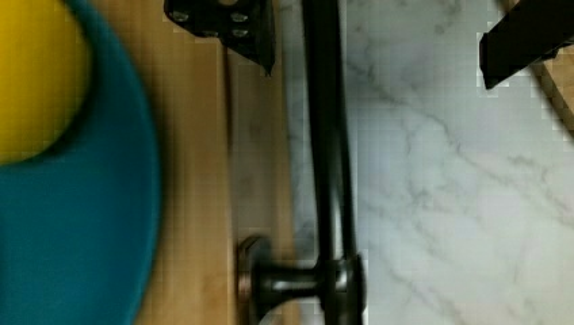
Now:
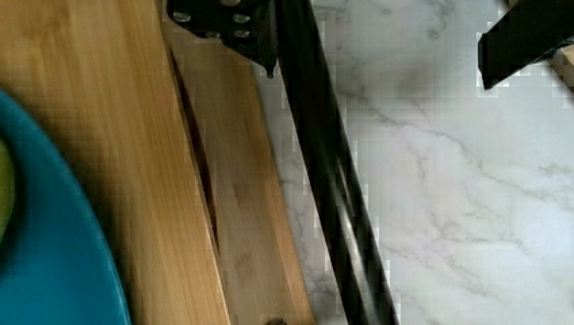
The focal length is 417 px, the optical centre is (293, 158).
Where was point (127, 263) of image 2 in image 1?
[160, 156]
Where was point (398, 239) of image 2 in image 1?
[378, 199]
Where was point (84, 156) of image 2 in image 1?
[140, 71]
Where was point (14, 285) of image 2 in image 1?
[70, 160]
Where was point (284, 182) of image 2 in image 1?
[292, 137]
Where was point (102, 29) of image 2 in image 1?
out of view
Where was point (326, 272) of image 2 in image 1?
[311, 220]
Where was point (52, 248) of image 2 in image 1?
[106, 135]
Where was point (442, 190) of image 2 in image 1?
[422, 164]
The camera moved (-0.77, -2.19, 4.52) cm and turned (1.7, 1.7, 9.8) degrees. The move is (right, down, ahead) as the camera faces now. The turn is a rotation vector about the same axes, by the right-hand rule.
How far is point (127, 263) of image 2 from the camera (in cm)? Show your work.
Match in image 1: (160, 156)
Lens distortion: small
Without the rotation = (160, 156) rotated by (-1.7, -1.7, -9.8) degrees = (149, 192)
Parallax in y = 192 - 263 = -71 px
Pixels from centre = 192 - 158 = 34 px
Depth = (focal length * move down - pixels from centre * move ahead) / parallax = (417 * (-2.19) - 34 * 4.52) / (-71) = (-913.23 - 153.68) / (-71) = -1066.91 / (-71) = 15.0 cm
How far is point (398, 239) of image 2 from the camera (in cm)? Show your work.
Match in image 1: (378, 199)
Lens distortion: small
Without the rotation = (378, 199) rotated by (-1.7, -1.7, -9.8) degrees = (372, 197)
Parallax in y = 197 - 239 = -42 px
Pixels from centre = 197 - 158 = 39 px
Depth = (focal length * move down - pixels from centre * move ahead) / parallax = (417 * (-2.19) - 39 * 4.52) / (-42) = (-913.23 - 176.28) / (-42) = -1089.51 / (-42) = 25.9 cm
